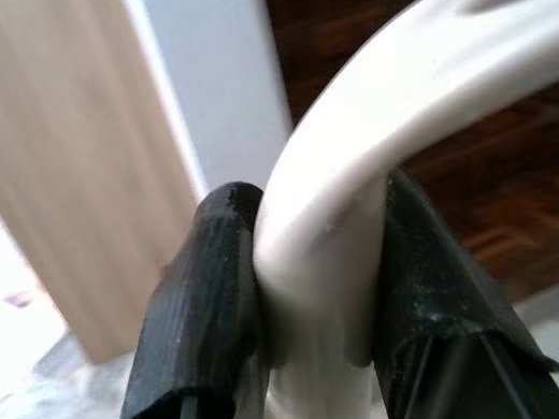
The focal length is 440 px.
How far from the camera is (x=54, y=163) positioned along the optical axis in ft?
3.036

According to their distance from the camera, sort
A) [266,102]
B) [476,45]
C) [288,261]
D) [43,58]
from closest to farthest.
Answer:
[288,261], [476,45], [266,102], [43,58]

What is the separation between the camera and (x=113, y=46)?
86.3 centimetres

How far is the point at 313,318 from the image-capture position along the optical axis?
67 millimetres

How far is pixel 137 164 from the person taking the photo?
980 millimetres

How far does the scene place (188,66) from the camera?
498 millimetres

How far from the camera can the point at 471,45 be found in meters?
0.086

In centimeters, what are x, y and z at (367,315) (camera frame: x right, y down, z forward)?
(1.3, 1.6, 6.8)

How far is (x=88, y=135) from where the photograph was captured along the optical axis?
921 millimetres

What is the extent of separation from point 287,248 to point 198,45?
18.91 inches

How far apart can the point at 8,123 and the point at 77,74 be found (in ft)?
0.584

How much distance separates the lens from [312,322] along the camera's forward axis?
0.068 m

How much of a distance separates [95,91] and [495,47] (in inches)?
36.87

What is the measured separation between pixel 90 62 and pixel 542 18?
934 mm

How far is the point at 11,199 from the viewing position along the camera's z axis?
0.933 m

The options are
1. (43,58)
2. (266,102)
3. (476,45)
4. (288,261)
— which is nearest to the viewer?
(288,261)

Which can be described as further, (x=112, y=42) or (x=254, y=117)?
(x=112, y=42)

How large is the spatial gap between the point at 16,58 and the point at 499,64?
973mm

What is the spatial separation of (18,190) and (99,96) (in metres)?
0.282

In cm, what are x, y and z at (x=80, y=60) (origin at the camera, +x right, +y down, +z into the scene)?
(-40.6, -30.3, 85.6)

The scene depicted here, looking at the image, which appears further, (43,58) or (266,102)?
(43,58)

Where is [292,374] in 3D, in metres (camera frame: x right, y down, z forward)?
(0.002, 0.029, 0.077)

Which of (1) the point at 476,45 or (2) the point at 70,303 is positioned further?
(2) the point at 70,303
